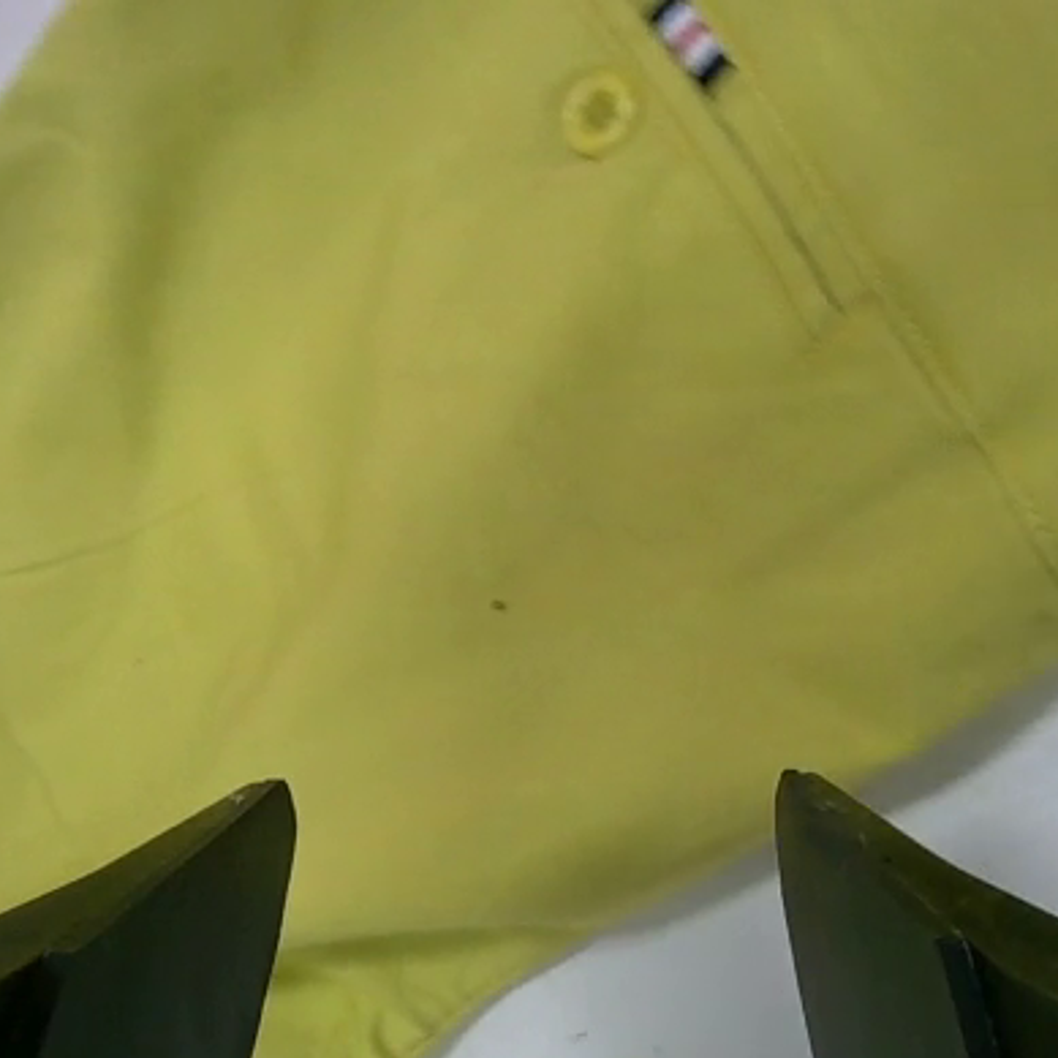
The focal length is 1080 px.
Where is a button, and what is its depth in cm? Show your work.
Position in the image: (599, 115)
Edges: (601, 72), (601, 156)
Span in pixels = 156 - 72 = 84 px
Actual span ≈ 1.5 cm
Depth = focal length * actual span / span in pixels = 1080 * 1.5 / 84 = 19.3 cm
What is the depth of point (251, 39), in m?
0.229
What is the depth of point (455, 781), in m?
0.232
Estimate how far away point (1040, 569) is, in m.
0.165
